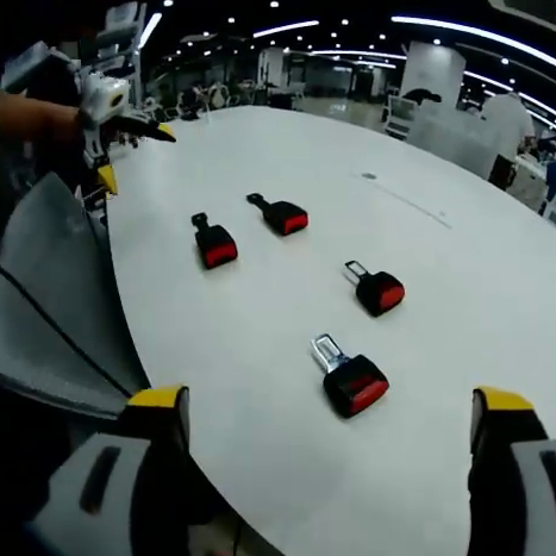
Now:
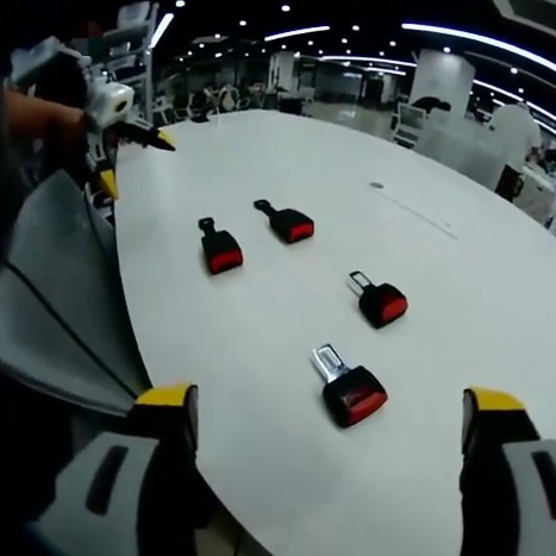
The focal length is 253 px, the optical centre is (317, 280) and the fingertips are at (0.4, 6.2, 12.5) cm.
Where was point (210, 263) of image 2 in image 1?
[204, 258]
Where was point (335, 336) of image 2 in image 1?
[332, 326]
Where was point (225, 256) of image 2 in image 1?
[220, 250]
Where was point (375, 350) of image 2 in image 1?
[374, 338]
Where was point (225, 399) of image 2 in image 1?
[223, 395]
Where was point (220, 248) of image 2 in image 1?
[215, 242]
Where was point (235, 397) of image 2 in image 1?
[234, 390]
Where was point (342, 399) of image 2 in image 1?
[343, 389]
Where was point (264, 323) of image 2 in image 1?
[262, 315]
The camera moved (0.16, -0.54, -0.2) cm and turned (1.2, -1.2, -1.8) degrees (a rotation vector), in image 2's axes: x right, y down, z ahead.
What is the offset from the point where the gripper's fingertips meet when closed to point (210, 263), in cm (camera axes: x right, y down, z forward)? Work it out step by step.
Same point in image 1: (204, 258)
Lens distortion: small
With the camera's turn undone = (204, 258) rotated by (-1.2, 1.2, 1.8) degrees = (211, 260)
Shift in y = 260 − 263 = -3 px, too small to triangulate
Depth ≈ 32.4 cm
Right of the camera ≈ -14.8 cm
Down from the camera ≈ -2.3 cm
Offset = (right, down, depth) − fingertips = (-14.8, -2.3, 32.4) − (0.4, 6.2, 12.5) = (-15.2, -8.5, 19.9) cm
If I closed now, would that point be between the fingertips? no
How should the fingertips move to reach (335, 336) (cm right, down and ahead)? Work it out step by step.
Same point in image 1: (332, 326)
Lens distortion: small
With the camera's turn undone = (332, 326) rotated by (-1.2, 1.2, 1.8) degrees = (336, 332)
Shift in y = 332 − 336 = -4 px, too small to triangulate
Depth ≈ 28.6 cm
Right of the camera = (x − centre x) × depth ÷ focal length = (335 − 317) × 28.6 ÷ 253 = 2.0 cm
Down from the camera = (y − centre y) × depth ÷ focal length = (336 − 280) × 28.6 ÷ 253 = 6.3 cm
Offset = (right, down, depth) − fingertips = (2.0, 6.3, 28.6) − (0.4, 6.2, 12.5) = (1.6, 0.1, 16.1) cm
If I closed now, would that point be between the fingertips? no
